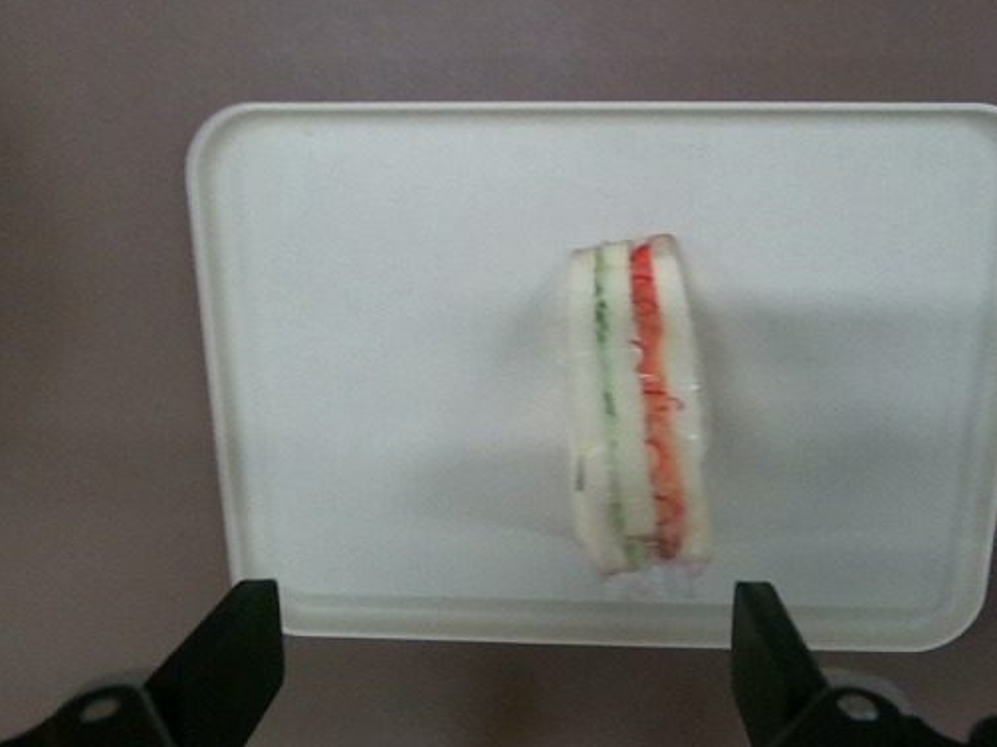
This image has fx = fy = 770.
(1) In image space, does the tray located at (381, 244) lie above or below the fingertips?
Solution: above
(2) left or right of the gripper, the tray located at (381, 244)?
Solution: left
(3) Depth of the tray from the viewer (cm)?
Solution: 35.7
